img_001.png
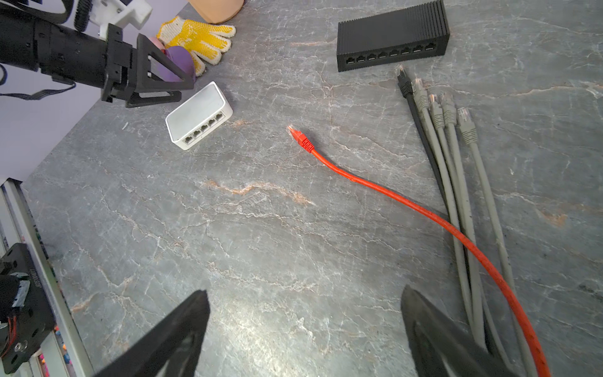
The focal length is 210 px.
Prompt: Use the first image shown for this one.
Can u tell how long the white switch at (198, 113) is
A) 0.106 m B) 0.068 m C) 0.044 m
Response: A

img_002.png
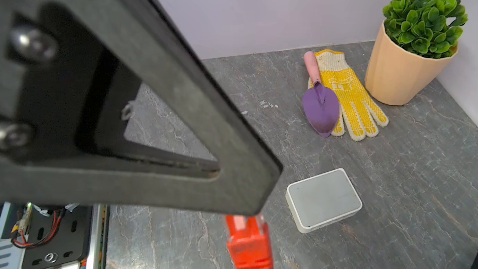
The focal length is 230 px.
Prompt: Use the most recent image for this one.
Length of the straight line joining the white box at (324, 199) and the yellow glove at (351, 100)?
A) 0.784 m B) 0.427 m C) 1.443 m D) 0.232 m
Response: D

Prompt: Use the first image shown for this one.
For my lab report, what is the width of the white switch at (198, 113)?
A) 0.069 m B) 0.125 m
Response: A

